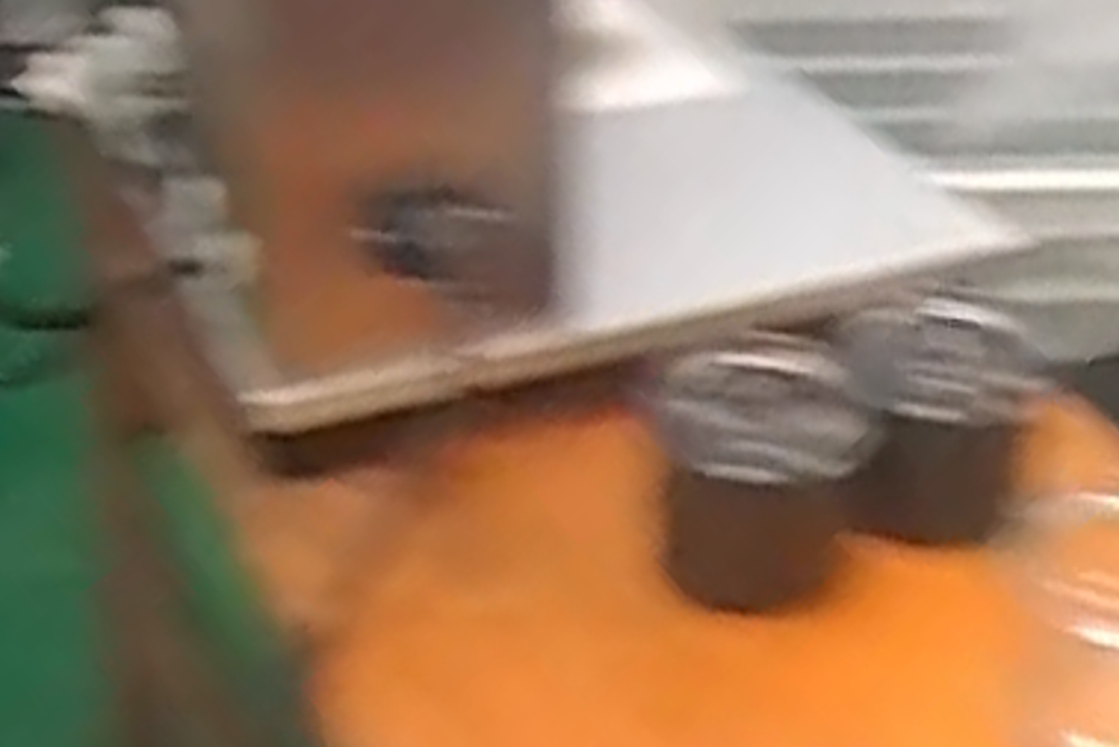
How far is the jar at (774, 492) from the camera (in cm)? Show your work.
Endpoints: (759, 337), (759, 615)
True span: about 8.8 cm
Span in pixels = 615 - 337 = 278 px
Focal length: about 1920 px
Depth = focal length * true span / span in pixels = 1920 * 8.8 / 278 = 60.8 cm
